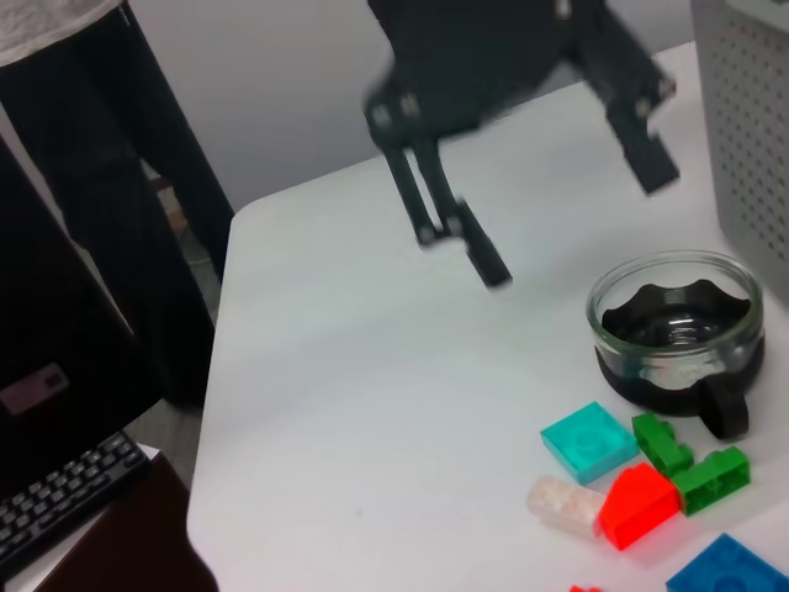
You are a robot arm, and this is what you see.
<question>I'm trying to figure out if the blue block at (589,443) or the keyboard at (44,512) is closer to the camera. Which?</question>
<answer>The blue block, I think.</answer>
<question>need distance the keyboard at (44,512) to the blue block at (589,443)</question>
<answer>Estimated: 58.9 centimetres.</answer>
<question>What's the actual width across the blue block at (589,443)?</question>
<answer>Approximately 3.3 centimetres.</answer>
